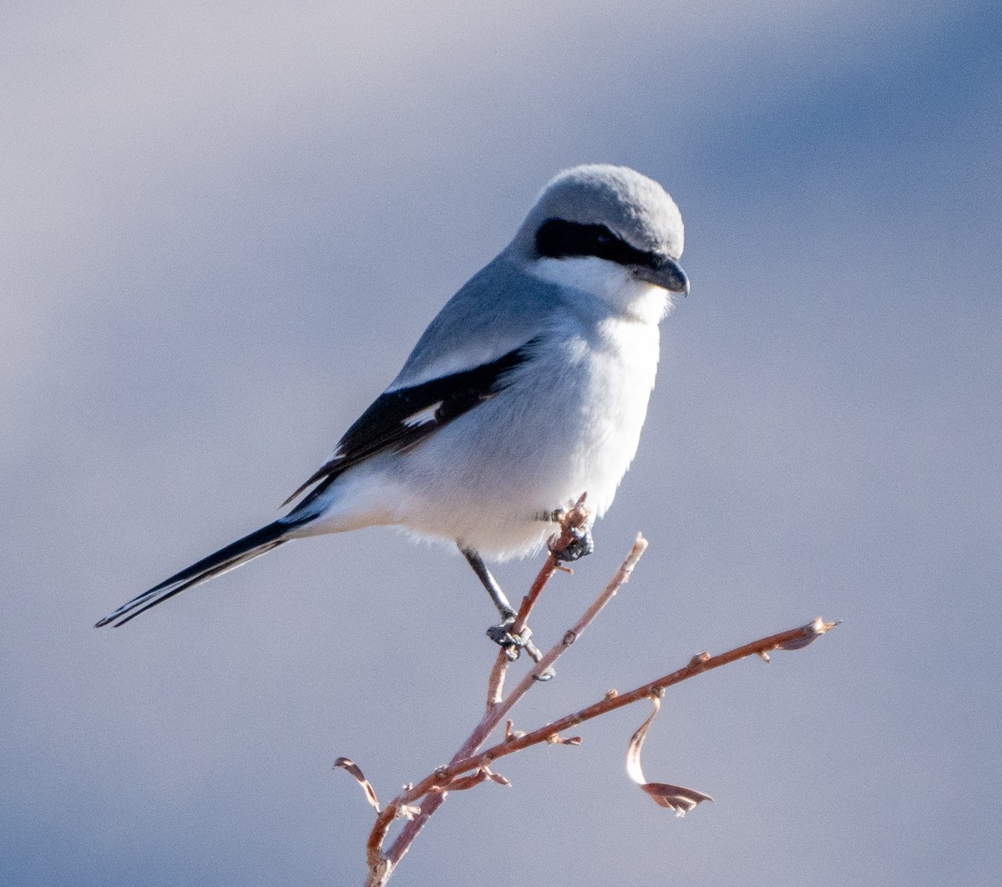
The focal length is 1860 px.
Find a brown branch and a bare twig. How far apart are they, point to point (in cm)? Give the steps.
Brown branch: at (643, 691), depth: about 53.9 cm
Bare twig: at (485, 728), depth: about 55.6 cm
Gap across the image: about 4.8 cm
Depth gap = 55.6 - 53.9 = 1.7 cm
Distance = sqrt(gap across the image^2 + depth gap^2) = sqrt(4.8^2 + 1.7^2) = 5.1 cm
